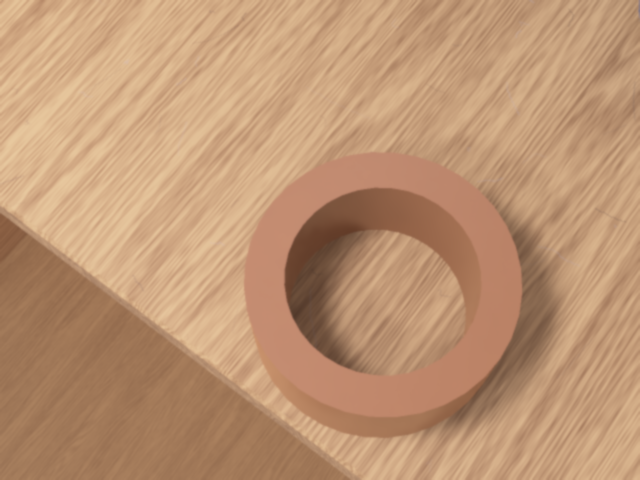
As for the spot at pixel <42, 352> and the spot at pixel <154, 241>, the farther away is the spot at pixel <42, 352>.
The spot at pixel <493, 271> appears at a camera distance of 39.4 cm.
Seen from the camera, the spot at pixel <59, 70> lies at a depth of 48.0 cm.
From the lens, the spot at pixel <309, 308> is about 44.0 cm away.
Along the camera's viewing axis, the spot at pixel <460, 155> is 46.4 cm out.
